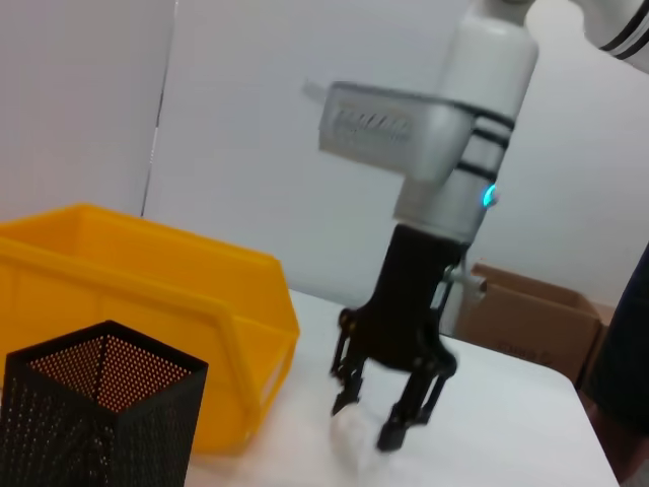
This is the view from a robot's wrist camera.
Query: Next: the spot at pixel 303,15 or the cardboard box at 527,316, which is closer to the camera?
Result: The spot at pixel 303,15.
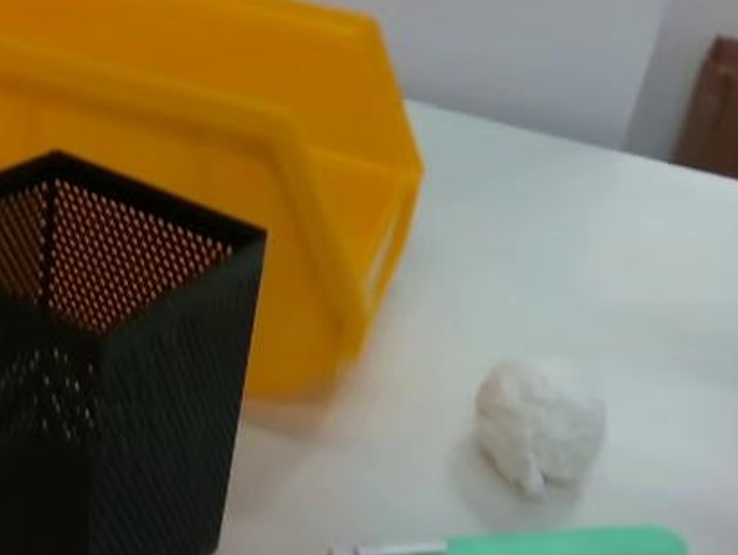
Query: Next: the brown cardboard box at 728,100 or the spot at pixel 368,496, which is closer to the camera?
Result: The spot at pixel 368,496.
